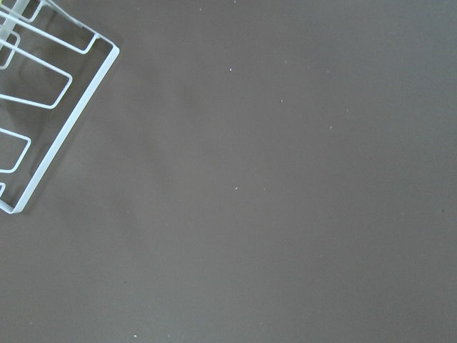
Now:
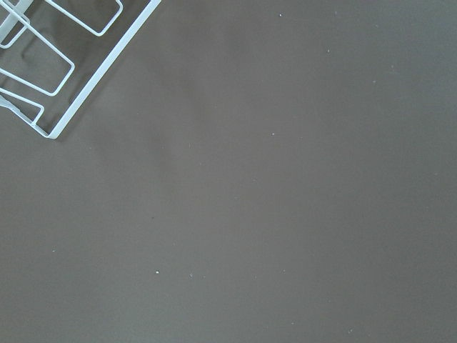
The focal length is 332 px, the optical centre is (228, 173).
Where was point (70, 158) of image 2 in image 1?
[37, 231]
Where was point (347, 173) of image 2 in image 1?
[312, 221]
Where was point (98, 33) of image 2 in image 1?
[51, 106]
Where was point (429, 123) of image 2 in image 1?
[388, 163]
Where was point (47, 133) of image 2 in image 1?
[12, 207]
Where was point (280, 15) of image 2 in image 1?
[230, 69]
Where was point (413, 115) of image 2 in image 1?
[371, 157]
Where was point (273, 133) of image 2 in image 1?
[236, 188]
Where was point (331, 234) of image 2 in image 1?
[303, 283]
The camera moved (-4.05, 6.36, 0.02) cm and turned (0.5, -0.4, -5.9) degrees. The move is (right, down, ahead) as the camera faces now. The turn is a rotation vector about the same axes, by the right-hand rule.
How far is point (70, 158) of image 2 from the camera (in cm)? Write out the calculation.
Match in image 1: (37, 231)
Lens distortion: small
Without the rotation = (37, 231) rotated by (-0.5, 0.4, 5.9) degrees = (35, 214)
Parallax in y = 214 − 158 = 56 px
Pixels from centre = 214 − 173 = 41 px
Depth = (focal length × move down − pixels from centre × move ahead) ÷ parallax = (332 × 6.36 − 41 × 0.02) ÷ 56 = (2111.52 − 0.82) ÷ 56 = 2110.7 ÷ 56 = 37.7 cm
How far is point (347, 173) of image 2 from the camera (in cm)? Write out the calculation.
Match in image 1: (312, 221)
Lens distortion: small
Without the rotation = (312, 221) rotated by (-0.5, 0.4, 5.9) degrees = (309, 233)
Parallax in y = 233 − 173 = 60 px
Pixels from centre = 233 − 173 = 60 px
Depth = (focal length × move down − pixels from centre × move ahead) ÷ parallax = (332 × 6.36 − 60 × 0.02) ÷ 60 = (2111.52 − 1.2) ÷ 60 = 2110.32 ÷ 60 = 35.2 cm
